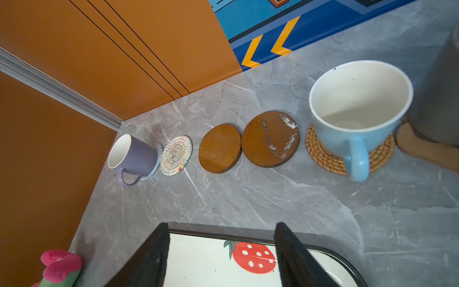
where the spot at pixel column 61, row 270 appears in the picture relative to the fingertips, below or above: Below.
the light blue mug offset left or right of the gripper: 17.5 cm to the right.
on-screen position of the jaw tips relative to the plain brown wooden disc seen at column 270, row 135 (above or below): Below.
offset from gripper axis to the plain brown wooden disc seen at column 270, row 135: 9.1 cm to the right / 4.5 cm down.
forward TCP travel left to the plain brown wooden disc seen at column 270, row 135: 21.2 cm.
